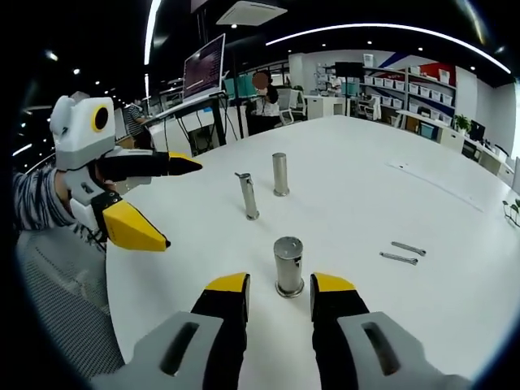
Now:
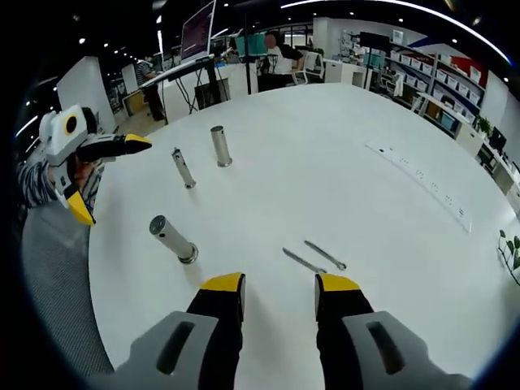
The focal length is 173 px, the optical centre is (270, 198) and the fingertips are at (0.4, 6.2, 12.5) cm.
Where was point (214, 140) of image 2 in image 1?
[275, 168]
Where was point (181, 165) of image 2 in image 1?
[249, 192]
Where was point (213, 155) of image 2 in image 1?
[268, 185]
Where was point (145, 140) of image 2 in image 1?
[194, 161]
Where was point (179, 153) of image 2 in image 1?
[249, 178]
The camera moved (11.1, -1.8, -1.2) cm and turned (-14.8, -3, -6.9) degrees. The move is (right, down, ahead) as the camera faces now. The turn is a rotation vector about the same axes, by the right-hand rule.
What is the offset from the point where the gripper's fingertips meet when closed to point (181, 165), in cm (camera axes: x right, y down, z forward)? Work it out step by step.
Same point in image 1: (249, 192)
Lens distortion: too large to triangulate
Estimated depth ≈ 20.5 cm
Right of the camera ≈ -11.9 cm
Down from the camera ≈ -4.5 cm
From the fingertips = (right, down, depth) − fingertips = (-11.9, -4.5, 20.5) − (0.4, 6.2, 12.5) = (-12.3, -10.7, 8.0) cm
Between the fingers? no
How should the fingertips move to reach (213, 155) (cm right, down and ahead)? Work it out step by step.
Same point in image 1: (268, 185)
Lens distortion: small
Without the rotation = (268, 185) rotated by (14.8, 3, 6.9) degrees = (282, 139)
Shift in x = 282 − 213 = 69 px
Pixels from centre = 282 − 270 = 12 px
Depth = (focal length × move right − pixels from centre × move ahead) / shift = (173 × 11.1 − 12 × (-1.2)) / 69 = (1920.3 − (-14.4)) / 69 = 1934.7 / 69 = 28.0 cm
Right of the camera ≈ -9.9 cm
Down from the camera ≈ -7.5 cm
From the fingertips = (right, down, depth) − fingertips = (-9.9, -7.5, 28.0) − (0.4, 6.2, 12.5) = (-10.3, -13.7, 15.5) cm
Between the fingers? no
